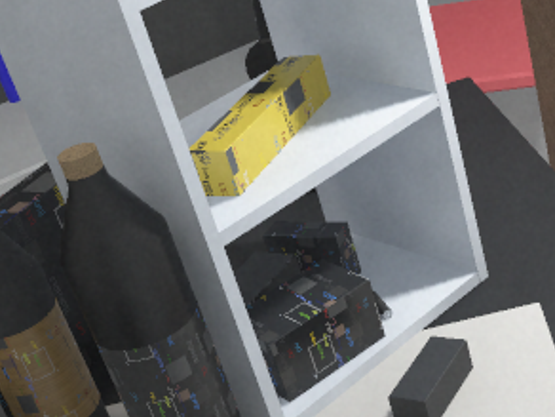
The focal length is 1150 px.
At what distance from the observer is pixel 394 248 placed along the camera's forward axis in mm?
1241

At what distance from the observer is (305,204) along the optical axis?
4.676ft

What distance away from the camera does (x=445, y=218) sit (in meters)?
1.148

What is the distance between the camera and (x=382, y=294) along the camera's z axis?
3.829 feet

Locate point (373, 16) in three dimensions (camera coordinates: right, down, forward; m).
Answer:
(0.090, -0.180, 1.080)

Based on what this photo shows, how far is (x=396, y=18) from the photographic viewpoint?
105.6cm

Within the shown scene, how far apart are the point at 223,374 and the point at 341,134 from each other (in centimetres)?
23.7

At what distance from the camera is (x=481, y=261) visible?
1153 millimetres

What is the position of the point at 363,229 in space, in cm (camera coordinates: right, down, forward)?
(9.6, 2.3, 127.4)

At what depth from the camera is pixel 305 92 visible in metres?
1.081

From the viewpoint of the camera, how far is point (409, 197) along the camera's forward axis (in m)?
1.178

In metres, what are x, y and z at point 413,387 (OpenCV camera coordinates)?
(0.117, 0.155, 0.984)

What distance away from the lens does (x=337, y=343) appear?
1066 millimetres
